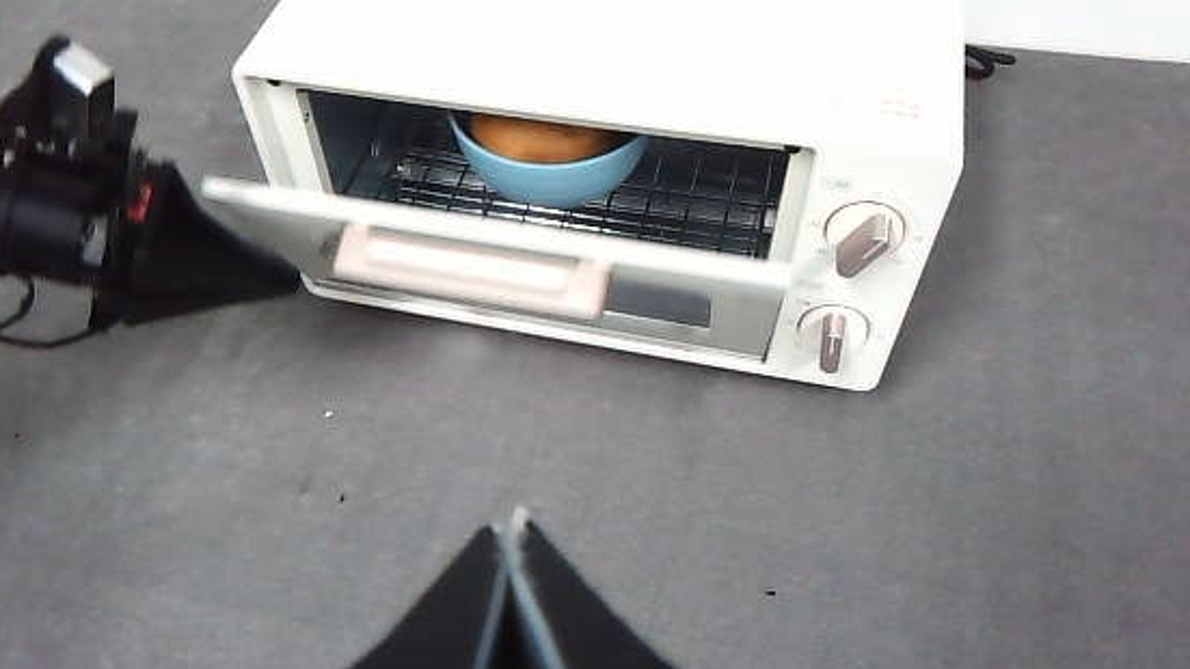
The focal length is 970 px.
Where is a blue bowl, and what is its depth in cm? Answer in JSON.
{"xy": [558, 184], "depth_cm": 52.6}
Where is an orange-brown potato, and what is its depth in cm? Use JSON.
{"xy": [515, 137], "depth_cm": 51.5}
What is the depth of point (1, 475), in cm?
58.3
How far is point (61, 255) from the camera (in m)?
0.446
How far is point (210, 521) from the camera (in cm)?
56.0
